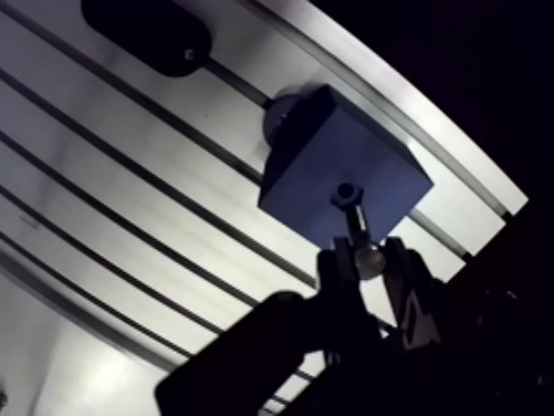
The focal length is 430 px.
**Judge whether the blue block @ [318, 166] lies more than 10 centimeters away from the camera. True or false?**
True

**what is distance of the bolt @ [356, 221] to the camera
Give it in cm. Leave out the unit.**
19.4

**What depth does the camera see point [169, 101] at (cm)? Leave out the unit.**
29.0

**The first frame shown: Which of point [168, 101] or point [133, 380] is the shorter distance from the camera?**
point [168, 101]

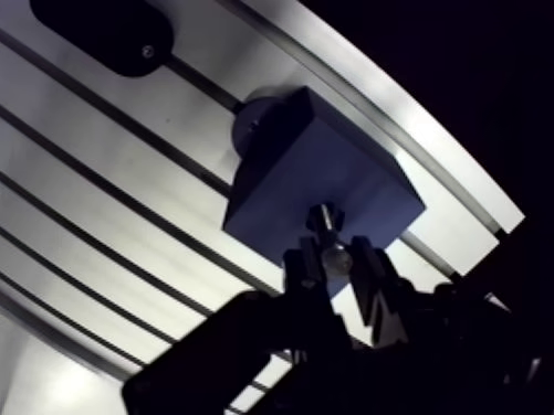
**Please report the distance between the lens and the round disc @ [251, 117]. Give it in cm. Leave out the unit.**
24.6

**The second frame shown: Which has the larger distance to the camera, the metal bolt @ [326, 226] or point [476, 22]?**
point [476, 22]

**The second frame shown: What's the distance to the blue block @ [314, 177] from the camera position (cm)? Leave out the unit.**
19.8

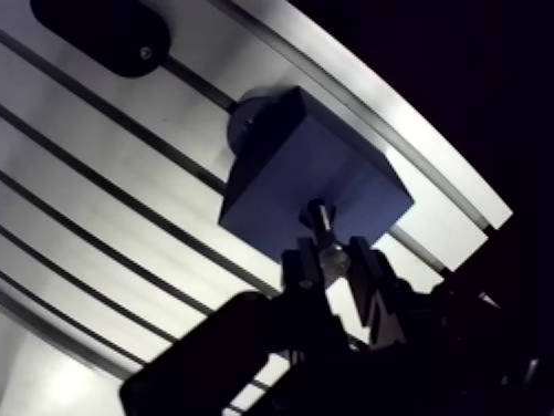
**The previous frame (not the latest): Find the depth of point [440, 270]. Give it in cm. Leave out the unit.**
31.7

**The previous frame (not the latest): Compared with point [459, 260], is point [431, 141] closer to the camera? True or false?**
True

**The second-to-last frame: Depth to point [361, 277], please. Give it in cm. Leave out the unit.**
15.8

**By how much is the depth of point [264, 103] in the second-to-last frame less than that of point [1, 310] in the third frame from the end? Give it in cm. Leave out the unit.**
13.9

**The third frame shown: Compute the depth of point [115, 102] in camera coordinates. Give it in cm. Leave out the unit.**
25.8

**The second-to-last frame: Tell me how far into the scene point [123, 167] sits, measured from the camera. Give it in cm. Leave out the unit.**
27.2

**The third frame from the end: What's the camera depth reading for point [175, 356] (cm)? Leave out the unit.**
40.8

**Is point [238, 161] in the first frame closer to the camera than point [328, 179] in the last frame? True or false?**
False

